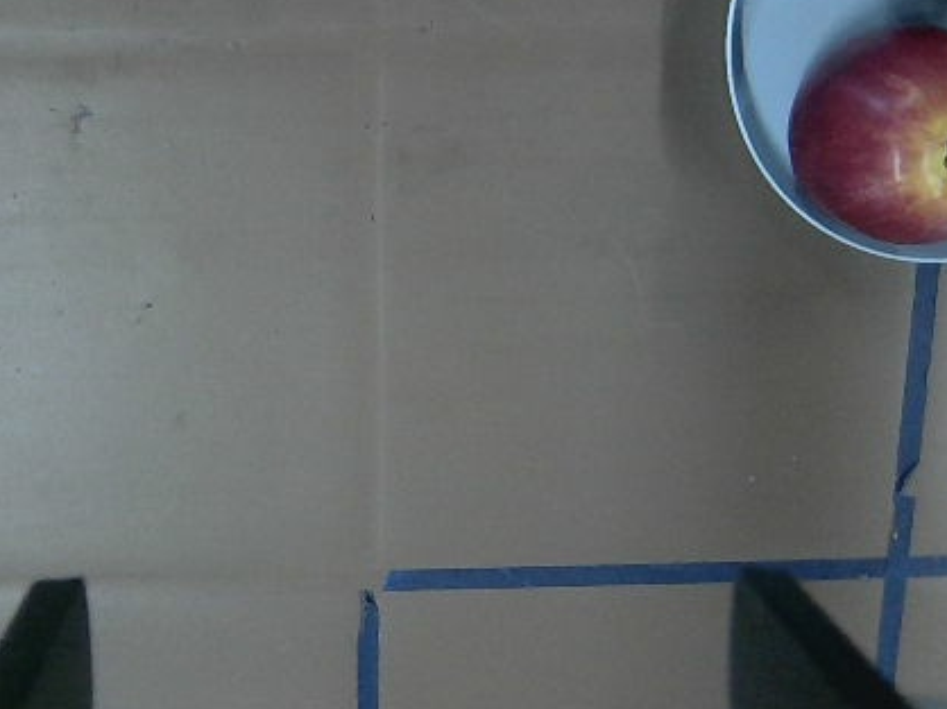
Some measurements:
**In this wrist-cam shot, is the apple at 918,127 on the left or the right side of the fingers? Reply in plain English.**
Right for the apple at 918,127.

**How far in front of the tool tip does the apple at 918,127 sit along the tool axis, ignoring sideways offset? Reply in plain English.**
21.3 cm more.

